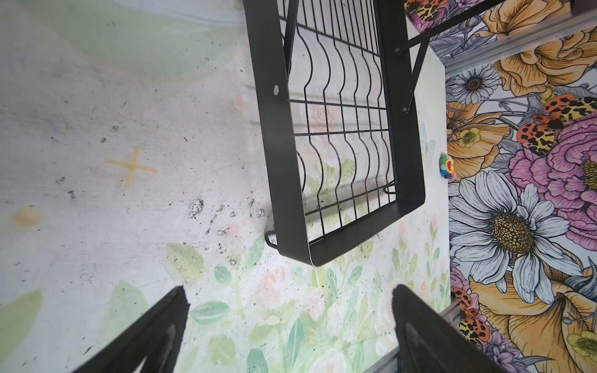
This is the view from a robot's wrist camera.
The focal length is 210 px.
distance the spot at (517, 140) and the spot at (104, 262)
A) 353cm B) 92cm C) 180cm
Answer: B) 92cm
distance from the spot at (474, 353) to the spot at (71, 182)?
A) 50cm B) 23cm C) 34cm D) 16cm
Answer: B) 23cm
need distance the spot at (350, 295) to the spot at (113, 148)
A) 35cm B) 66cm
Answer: A) 35cm
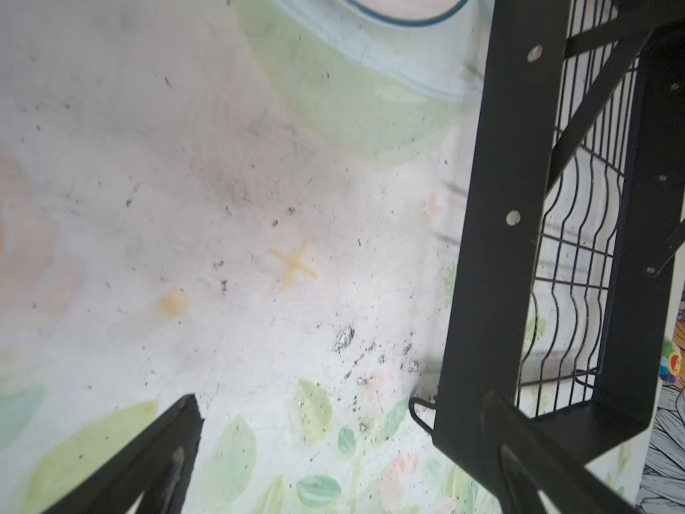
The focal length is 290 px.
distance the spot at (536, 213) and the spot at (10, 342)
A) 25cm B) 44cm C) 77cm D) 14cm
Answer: A) 25cm
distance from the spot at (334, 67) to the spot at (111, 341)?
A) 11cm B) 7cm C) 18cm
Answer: C) 18cm
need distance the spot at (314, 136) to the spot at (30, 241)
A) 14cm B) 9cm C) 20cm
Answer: A) 14cm
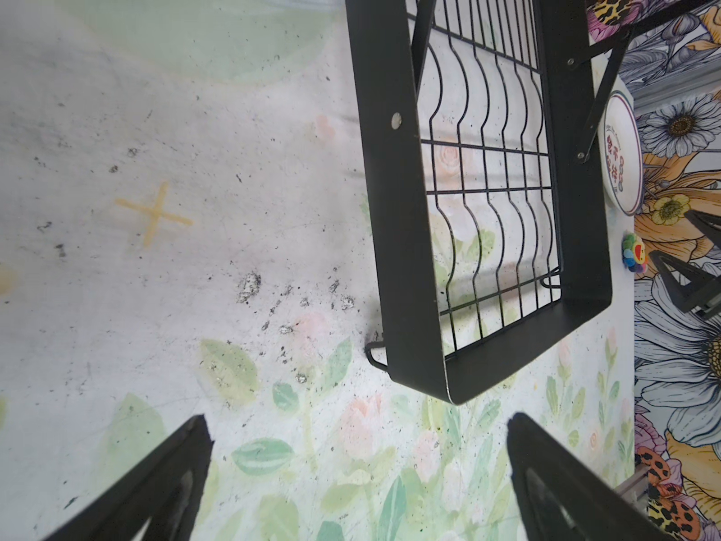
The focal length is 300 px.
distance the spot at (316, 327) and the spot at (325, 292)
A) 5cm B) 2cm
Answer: B) 2cm
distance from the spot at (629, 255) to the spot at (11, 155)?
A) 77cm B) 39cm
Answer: A) 77cm
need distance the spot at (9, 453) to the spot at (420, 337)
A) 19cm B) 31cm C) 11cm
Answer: A) 19cm
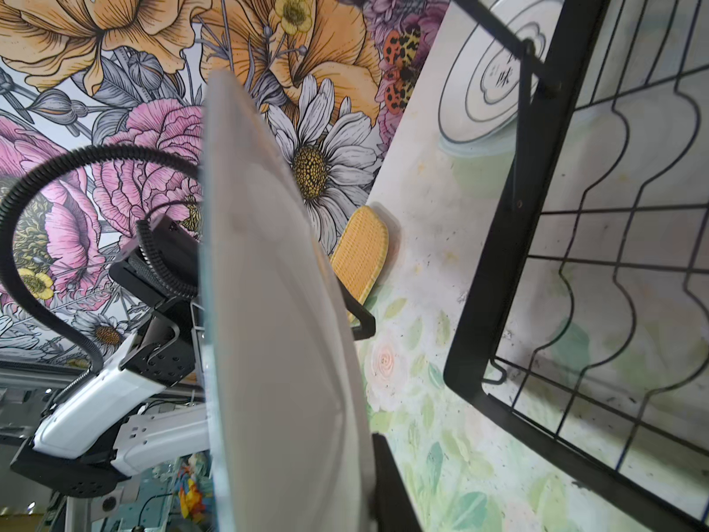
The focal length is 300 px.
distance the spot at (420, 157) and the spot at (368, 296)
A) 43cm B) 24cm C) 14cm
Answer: B) 24cm
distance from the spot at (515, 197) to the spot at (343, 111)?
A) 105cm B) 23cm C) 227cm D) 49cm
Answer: D) 49cm
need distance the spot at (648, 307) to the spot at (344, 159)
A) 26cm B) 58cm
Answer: B) 58cm
